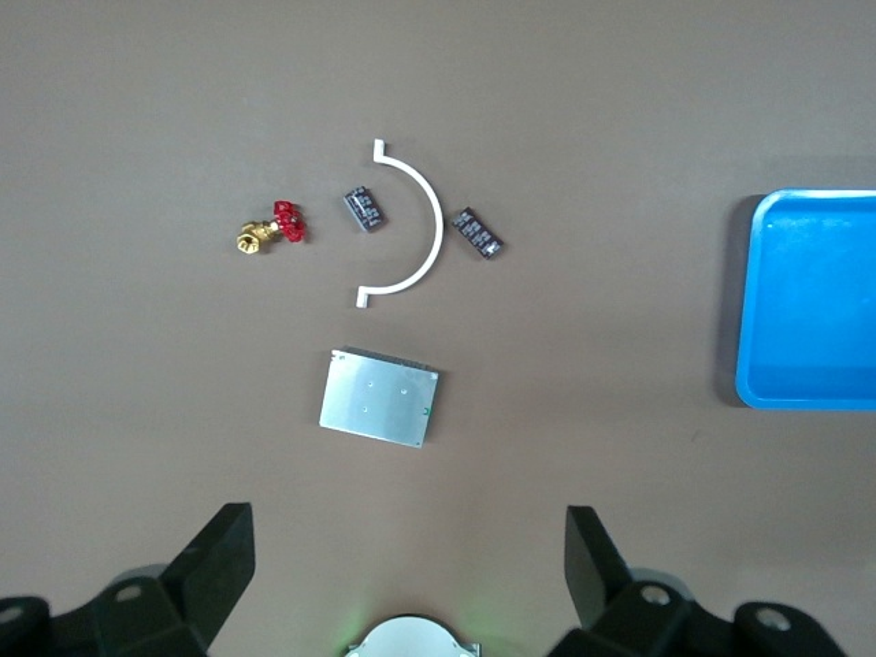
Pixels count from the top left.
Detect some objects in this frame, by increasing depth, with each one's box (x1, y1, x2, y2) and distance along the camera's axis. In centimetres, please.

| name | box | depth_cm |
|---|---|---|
| white curved handle | [356, 140, 443, 308] | 61.8 |
| black terminal block | [344, 186, 385, 233] | 62.3 |
| brass valve | [237, 222, 282, 255] | 62.4 |
| black terminal block | [452, 208, 504, 260] | 62.6 |
| silver metal box | [320, 348, 439, 448] | 64.6 |
| blue plastic tray | [736, 189, 876, 411] | 66.1 |

